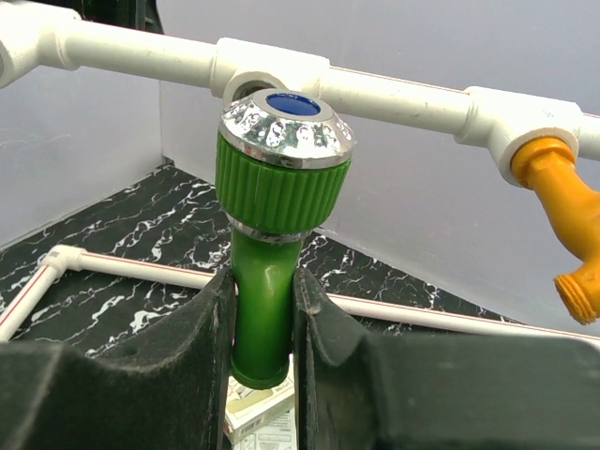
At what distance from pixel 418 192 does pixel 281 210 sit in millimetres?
597

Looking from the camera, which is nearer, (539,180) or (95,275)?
(539,180)

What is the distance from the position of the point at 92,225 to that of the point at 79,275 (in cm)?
12.3

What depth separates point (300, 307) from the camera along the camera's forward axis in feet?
0.345

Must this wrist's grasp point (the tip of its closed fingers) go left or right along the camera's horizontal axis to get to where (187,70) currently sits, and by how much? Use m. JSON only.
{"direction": "left", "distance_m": 0.050}

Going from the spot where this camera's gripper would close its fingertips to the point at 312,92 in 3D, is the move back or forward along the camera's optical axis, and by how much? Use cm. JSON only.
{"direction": "forward", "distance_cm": 8.1}

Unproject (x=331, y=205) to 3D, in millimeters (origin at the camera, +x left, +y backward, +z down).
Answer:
(-9, -118, -5)

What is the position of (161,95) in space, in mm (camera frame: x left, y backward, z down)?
(288, -834, -270)

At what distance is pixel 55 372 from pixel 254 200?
3.03 inches

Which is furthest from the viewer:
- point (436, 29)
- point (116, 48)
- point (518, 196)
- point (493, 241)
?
point (493, 241)

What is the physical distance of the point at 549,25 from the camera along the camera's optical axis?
502 millimetres

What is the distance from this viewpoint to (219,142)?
0.109m

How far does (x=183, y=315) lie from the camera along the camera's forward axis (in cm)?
9.5

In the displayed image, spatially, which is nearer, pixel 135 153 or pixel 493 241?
pixel 493 241

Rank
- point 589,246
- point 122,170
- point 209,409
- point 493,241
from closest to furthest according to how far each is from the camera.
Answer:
1. point 209,409
2. point 589,246
3. point 493,241
4. point 122,170

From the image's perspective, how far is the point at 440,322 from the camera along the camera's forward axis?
61.3 centimetres

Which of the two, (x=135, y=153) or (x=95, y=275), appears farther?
(x=135, y=153)

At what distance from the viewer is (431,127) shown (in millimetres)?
239

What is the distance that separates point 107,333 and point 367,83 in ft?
1.501

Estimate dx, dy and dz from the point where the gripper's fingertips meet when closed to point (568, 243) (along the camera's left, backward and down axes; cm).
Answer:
(-12.7, -2.6, -1.1)

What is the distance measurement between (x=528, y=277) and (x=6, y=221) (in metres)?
0.852

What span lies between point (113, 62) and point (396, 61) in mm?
467

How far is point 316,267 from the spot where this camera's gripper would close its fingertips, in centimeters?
54.8

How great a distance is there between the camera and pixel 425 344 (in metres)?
0.035

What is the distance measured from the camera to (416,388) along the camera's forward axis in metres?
0.032

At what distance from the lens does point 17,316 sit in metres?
0.474

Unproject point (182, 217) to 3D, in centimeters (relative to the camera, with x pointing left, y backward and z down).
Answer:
(21.6, -73.7, -1.4)
